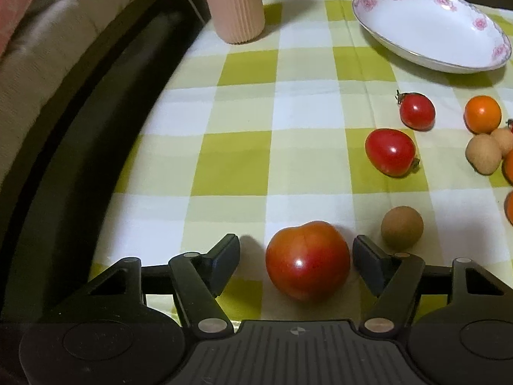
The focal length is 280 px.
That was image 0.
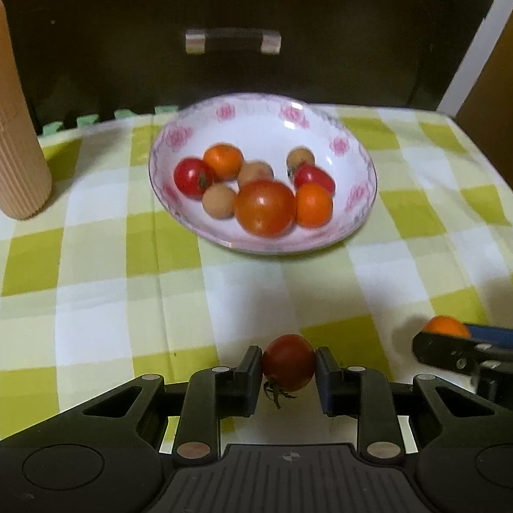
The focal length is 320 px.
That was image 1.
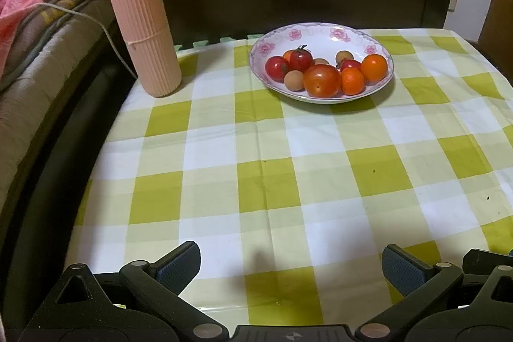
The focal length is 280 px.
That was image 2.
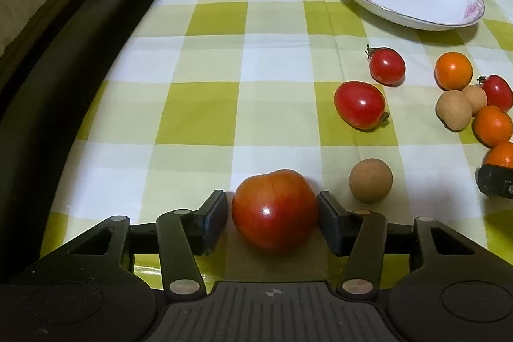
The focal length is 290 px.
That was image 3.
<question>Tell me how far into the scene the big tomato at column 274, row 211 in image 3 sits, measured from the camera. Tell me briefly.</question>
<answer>About 12 centimeters.</answer>
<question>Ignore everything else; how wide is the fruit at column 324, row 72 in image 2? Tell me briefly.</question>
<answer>Approximately 4 centimeters.</answer>
